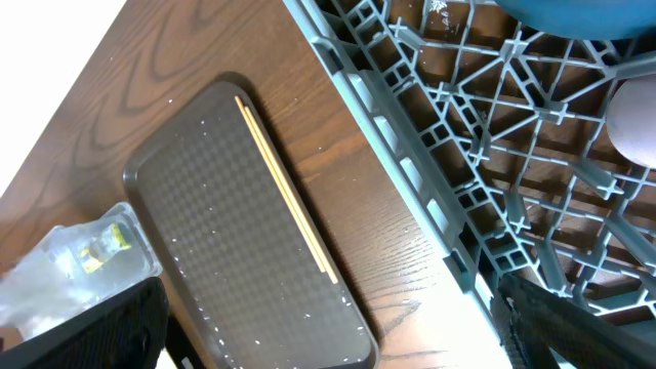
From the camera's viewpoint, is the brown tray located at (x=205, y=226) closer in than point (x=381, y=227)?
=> no
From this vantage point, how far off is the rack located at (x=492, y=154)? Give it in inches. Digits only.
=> 12
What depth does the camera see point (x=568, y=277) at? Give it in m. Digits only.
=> 0.30
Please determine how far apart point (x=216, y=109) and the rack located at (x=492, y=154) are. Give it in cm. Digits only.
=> 32
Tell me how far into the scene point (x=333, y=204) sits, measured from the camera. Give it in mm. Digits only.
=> 389
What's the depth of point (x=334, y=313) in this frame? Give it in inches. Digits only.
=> 17
